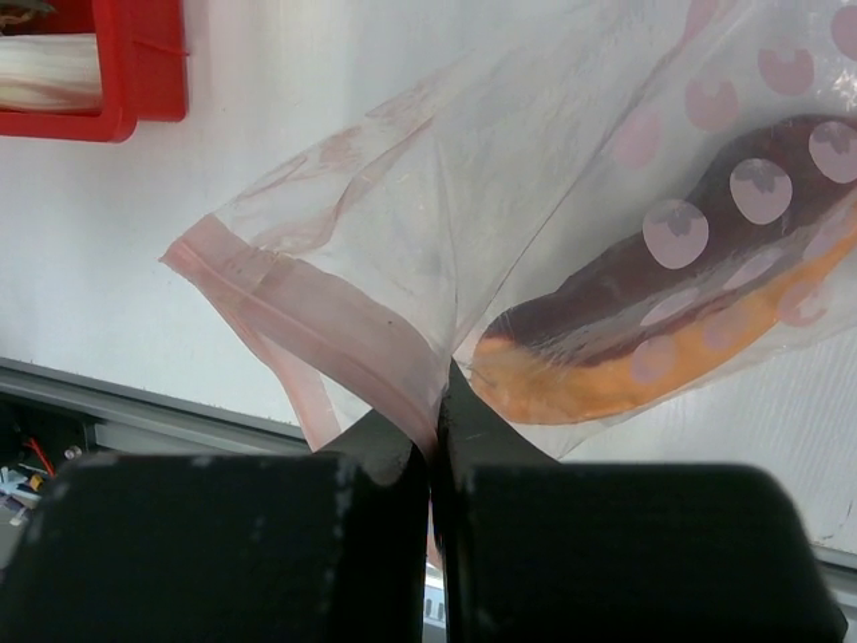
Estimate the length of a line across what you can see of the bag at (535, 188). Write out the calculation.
Actual size ≈ 24.8 cm
Edge pixels: (475, 53), (636, 412)
Size in the image = sqrt((636 - 475)^2 + (412 - 53)^2) = 393 px
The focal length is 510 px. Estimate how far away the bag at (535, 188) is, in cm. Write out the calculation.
Distance = focal length * actual size / size in the image = 510 * 24.8 / 393 = 32.2 cm
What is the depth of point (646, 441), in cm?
34.1
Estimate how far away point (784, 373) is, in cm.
31.0
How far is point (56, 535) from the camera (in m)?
0.035
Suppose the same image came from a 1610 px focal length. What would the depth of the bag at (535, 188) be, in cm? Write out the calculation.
Distance = focal length * actual size / size in the image = 1610 * 24.8 / 393 = 101.6 cm
